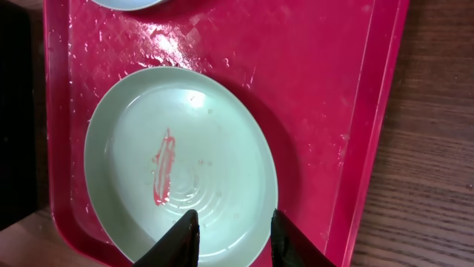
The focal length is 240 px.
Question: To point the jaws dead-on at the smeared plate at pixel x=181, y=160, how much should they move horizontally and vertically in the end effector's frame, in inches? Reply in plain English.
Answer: To center the smeared plate at pixel x=181, y=160 on the tool axis, the gripper moves 1.9 in to the left and 1.6 in down.

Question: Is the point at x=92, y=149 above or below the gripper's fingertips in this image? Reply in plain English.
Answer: The point at x=92, y=149 appears above the gripper's fingertips in the image.

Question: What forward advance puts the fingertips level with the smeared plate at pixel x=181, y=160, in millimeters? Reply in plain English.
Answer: The axial distance from the jaws to the smeared plate at pixel x=181, y=160 is 111 mm.

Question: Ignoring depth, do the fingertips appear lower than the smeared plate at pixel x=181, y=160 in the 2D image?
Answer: Yes.

